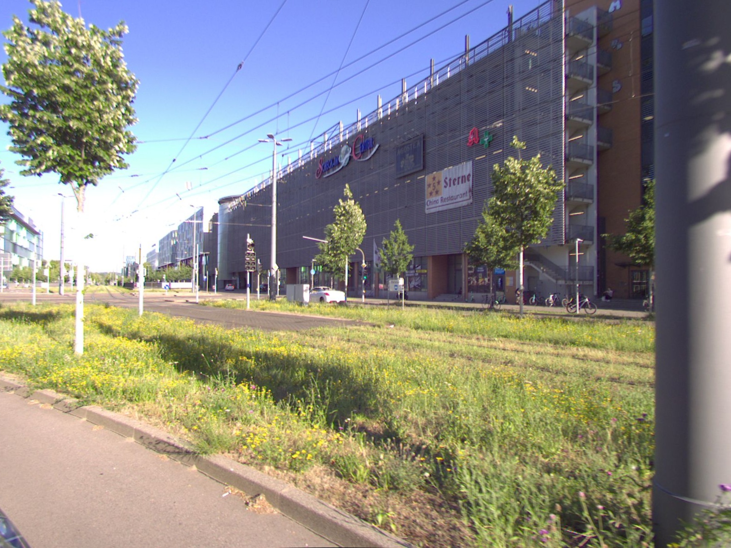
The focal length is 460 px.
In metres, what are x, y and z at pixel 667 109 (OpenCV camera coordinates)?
(1.44, -0.77, 2.28)

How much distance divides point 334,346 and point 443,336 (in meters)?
3.83

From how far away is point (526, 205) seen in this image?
54.4ft

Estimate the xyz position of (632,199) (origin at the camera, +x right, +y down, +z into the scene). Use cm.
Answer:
(2074, -565, 3682)

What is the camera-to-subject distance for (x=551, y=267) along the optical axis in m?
38.4

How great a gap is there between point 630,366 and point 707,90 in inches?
319

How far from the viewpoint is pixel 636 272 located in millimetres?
36603

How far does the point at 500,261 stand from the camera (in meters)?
31.4

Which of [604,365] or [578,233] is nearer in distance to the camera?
[604,365]

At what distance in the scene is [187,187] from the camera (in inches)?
761

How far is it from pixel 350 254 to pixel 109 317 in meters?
12.7

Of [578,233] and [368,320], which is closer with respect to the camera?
[368,320]

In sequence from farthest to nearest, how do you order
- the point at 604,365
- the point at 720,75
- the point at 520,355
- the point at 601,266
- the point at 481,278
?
the point at 481,278, the point at 601,266, the point at 520,355, the point at 604,365, the point at 720,75

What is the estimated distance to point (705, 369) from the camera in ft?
30.3

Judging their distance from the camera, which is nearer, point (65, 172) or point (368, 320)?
point (65, 172)

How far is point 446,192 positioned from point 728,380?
130ft

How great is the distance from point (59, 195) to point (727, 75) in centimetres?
6695

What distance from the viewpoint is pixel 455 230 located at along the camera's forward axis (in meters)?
45.9

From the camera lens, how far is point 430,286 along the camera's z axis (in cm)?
4926

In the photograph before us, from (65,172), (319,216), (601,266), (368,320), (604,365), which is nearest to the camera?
(65,172)

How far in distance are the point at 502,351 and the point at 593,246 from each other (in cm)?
2998

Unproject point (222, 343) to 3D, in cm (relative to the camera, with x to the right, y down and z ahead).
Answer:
(-358, 169, 1121)

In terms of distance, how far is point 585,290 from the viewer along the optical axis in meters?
36.4
